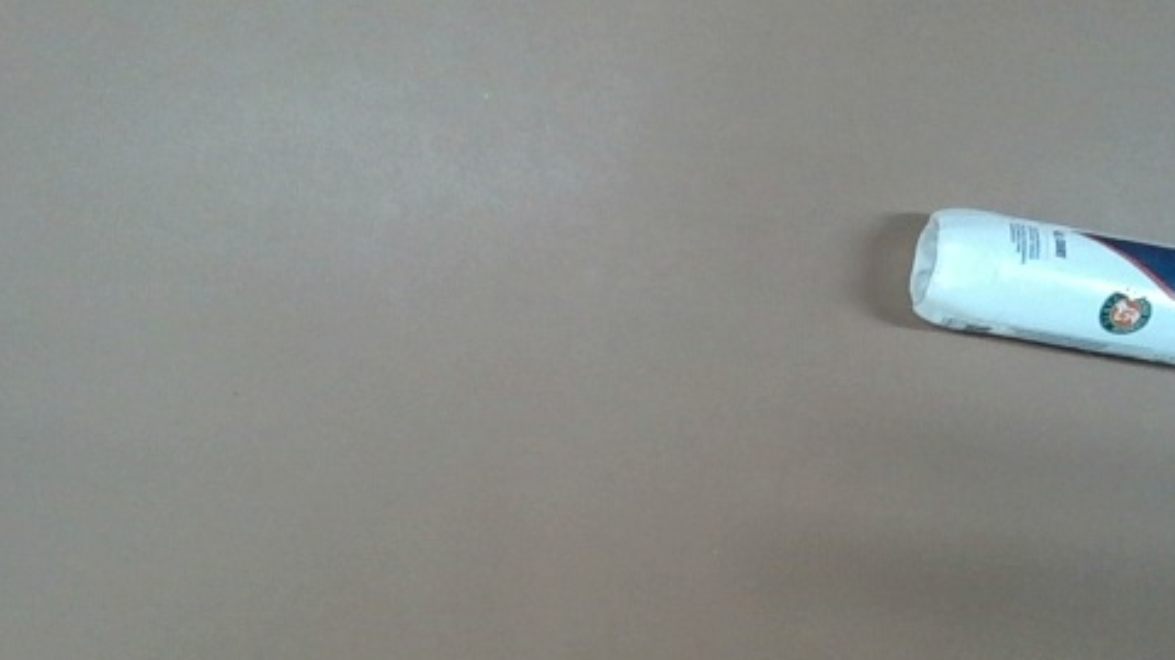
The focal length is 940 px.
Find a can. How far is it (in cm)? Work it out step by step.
Position in the image: (1054, 285)
Edge pixels: (1089, 351), (1110, 236)
Size in the image = √((1110 - 1089)² + (351 - 236)²) = 117 px
Actual size ≈ 7.1 cm
Distance from the camera = focal length · actual size / size in the image = 940 · 7.1 / 117 = 57.0 cm
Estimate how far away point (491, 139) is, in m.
0.634
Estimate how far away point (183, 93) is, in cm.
63.5
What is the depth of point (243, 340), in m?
0.654
